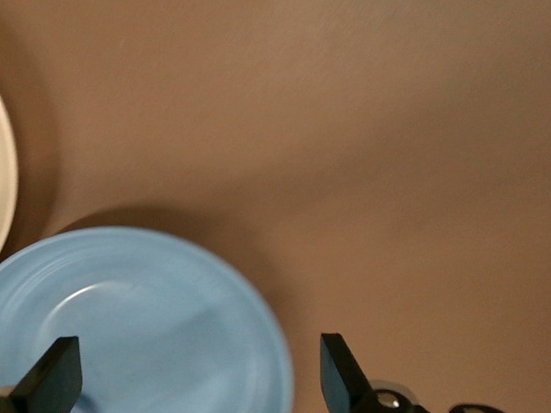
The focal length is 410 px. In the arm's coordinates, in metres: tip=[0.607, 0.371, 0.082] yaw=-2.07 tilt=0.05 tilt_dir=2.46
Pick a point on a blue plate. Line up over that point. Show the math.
Blue plate: pixel (185, 359)
Where the gripper would land: (207, 276)
Gap right in the image ≈ -0.015 m
Gap up in the image ≈ -0.057 m
Image right, in the arm's axes = (cos(yaw), sin(yaw)) = (cos(-2.07), sin(-2.07)) = (-0.479, -0.878)
Image up, in the arm's axes = (-sin(yaw), cos(yaw)) = (0.878, -0.479)
Move = gap right × image right + gap up × image up = -0.015 × (-0.479, -0.878) + (-0.057) × (0.878, -0.479) = (-0.043, 0.040) m
Goal = tip + move = (0.607, 0.371) + (-0.043, 0.040) = (0.564, 0.411) m
Distance to move = √((-0.043)² + 0.040²) = 0.059 m
Already lined up (within 0.02 m)? 0.059 ≥ 0.02, so no
